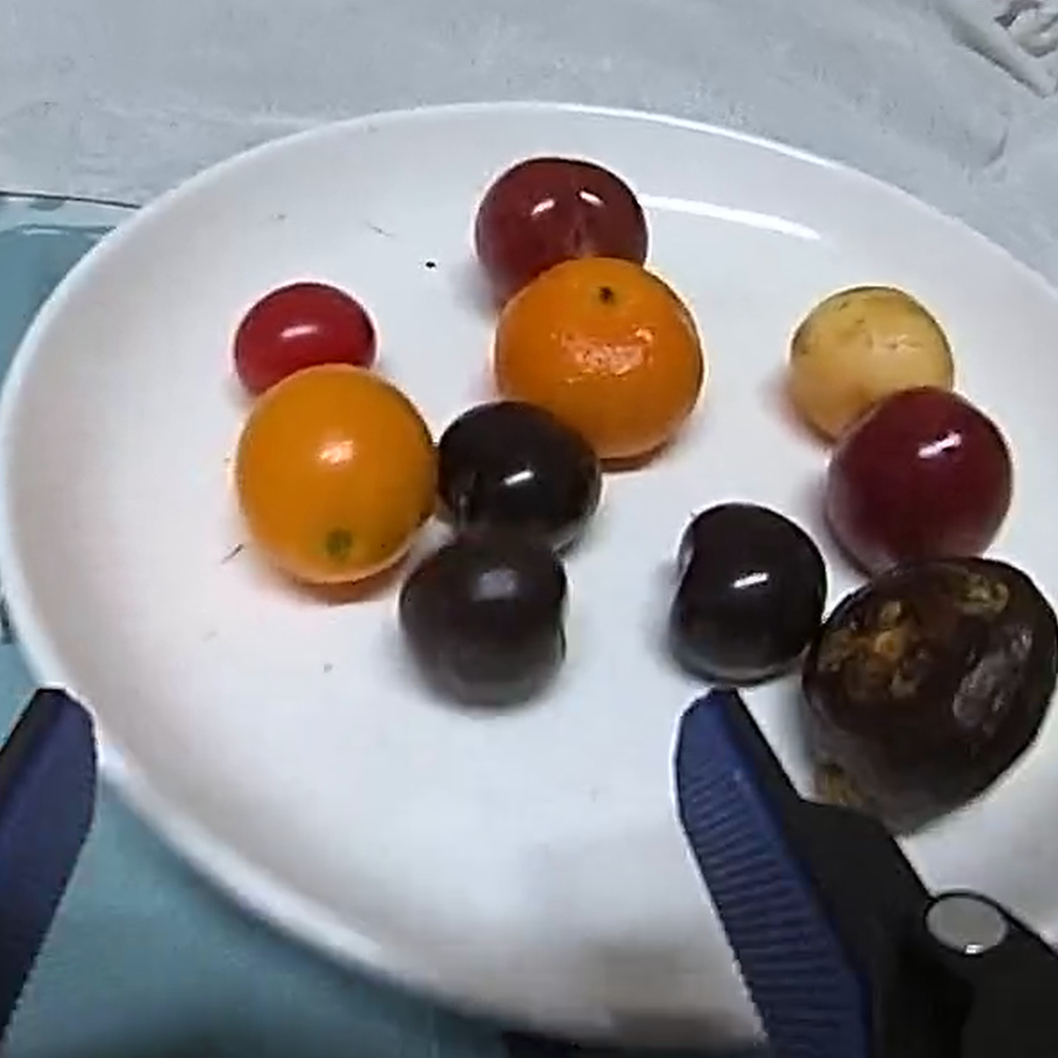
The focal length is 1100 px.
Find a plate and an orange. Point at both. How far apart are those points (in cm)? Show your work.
Plate: pixel (494, 863), depth ≈ 16.6 cm
Orange: pixel (595, 339), depth ≈ 22.1 cm
Gap in the image plane ≈ 9.1 cm
Depth gap = 22.1 − 16.6 = 5.5 cm
Straight-line distance = √(gap in the image plane² + depth gap²) = √(9.1² + 5.5²) = 10.6 cm
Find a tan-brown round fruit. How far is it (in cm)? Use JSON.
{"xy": [863, 346], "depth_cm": 22.4}
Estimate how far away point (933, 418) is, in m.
0.195
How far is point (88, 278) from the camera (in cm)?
23.5
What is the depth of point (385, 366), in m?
0.260
